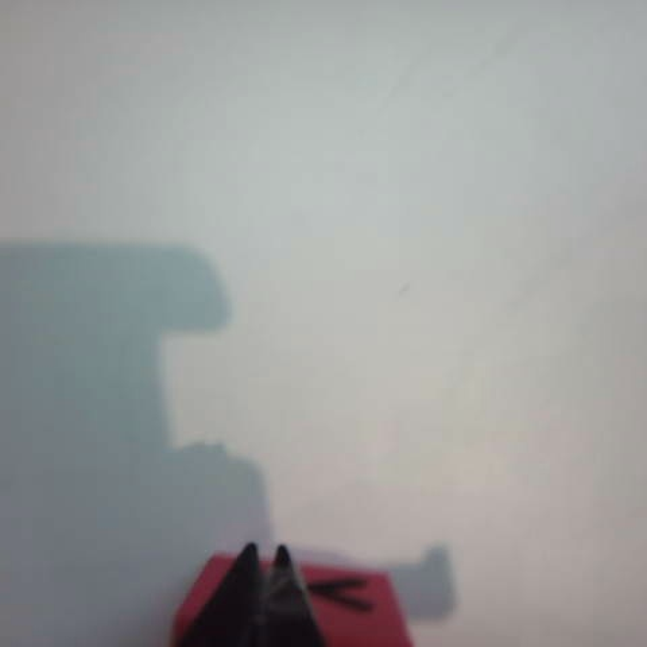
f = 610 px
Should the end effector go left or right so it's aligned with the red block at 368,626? right
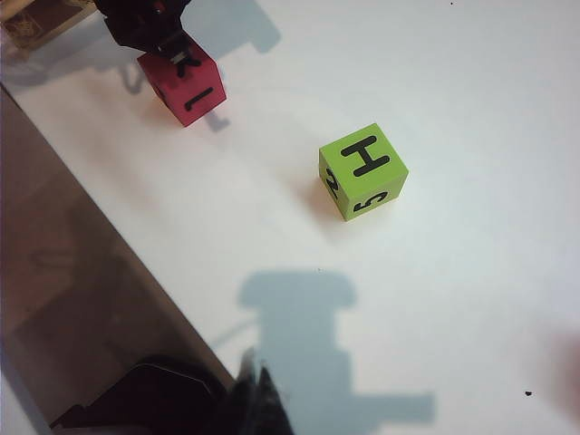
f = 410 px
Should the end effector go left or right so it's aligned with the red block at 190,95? left
